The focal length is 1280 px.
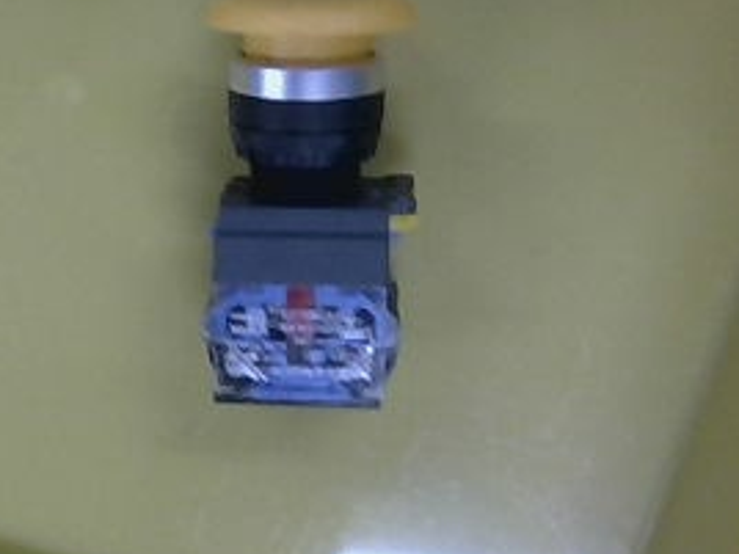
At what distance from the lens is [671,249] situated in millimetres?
267

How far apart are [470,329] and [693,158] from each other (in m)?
0.055

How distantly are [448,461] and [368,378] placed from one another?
0.143ft

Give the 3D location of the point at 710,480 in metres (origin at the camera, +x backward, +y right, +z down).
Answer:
(-0.268, 0.067, 0.041)

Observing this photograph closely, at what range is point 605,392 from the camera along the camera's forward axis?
0.275 m

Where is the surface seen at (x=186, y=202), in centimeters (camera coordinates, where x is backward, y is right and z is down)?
(-26.5, -3.8, -1.6)

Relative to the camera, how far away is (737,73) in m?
0.258

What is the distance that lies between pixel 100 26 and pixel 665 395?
0.139 meters

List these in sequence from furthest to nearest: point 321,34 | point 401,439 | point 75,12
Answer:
point 401,439, point 75,12, point 321,34

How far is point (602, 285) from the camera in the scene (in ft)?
0.882

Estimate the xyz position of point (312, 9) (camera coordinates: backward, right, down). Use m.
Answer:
(-0.221, -0.010, -0.046)

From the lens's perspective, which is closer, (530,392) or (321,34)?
(321,34)

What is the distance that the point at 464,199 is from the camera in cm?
26.5

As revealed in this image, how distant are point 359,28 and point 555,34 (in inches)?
2.00

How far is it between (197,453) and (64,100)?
8.2 cm

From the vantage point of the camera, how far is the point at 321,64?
228 millimetres

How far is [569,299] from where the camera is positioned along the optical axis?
27.0 cm

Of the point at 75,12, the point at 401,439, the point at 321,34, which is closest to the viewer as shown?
the point at 321,34

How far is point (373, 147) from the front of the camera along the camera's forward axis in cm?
24.0

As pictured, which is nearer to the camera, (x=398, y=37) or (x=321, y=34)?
(x=321, y=34)

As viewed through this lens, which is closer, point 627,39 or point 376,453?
point 627,39

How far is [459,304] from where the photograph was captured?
270 millimetres

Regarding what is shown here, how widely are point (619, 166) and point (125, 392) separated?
0.371 ft
